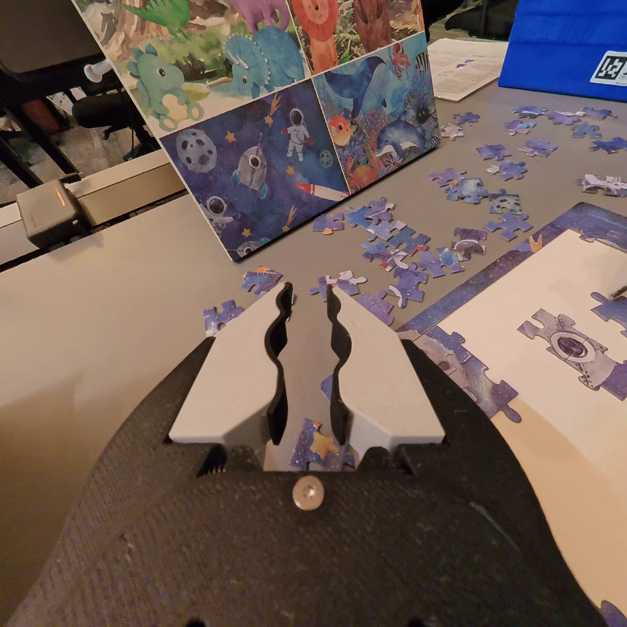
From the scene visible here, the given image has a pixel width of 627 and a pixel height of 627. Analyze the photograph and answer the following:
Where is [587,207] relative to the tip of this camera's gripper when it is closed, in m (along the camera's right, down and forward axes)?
(0.253, -0.084, 0.090)

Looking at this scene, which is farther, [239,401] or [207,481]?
[239,401]

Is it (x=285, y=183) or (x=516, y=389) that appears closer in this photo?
(x=516, y=389)

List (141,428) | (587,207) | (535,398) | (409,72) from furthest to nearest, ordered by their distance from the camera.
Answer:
(409,72) → (587,207) → (535,398) → (141,428)

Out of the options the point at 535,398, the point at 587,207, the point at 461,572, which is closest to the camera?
the point at 461,572

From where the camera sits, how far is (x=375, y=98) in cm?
27.8

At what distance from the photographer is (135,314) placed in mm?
239

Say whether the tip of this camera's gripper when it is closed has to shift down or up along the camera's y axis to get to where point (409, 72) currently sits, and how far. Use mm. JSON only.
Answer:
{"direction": "up", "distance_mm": 248}

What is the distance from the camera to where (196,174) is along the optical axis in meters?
0.222

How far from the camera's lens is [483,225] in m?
0.247

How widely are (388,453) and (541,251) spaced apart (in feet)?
0.831

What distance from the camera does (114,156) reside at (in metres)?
2.141

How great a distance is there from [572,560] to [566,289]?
169mm

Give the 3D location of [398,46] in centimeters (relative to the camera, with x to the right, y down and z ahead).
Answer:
(8.8, -27.8, 27.4)

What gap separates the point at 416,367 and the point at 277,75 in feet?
0.912

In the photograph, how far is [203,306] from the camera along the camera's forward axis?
235 mm

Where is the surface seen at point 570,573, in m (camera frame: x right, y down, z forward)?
(0.043, 0.044, 0.044)

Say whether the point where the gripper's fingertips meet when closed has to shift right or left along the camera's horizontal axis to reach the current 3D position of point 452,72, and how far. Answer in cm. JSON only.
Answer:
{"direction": "right", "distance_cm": 24.9}

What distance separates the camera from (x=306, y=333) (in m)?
0.206

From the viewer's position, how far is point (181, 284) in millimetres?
255

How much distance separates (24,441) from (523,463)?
0.317 meters

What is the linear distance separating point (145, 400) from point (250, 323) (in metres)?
0.042

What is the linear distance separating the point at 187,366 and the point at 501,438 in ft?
0.290

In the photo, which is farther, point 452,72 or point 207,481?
point 452,72

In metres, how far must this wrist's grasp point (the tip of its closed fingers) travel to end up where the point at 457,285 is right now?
0.133

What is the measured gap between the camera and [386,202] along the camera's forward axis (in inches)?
11.35

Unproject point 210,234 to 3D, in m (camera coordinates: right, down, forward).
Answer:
(-0.115, -0.088, 0.294)
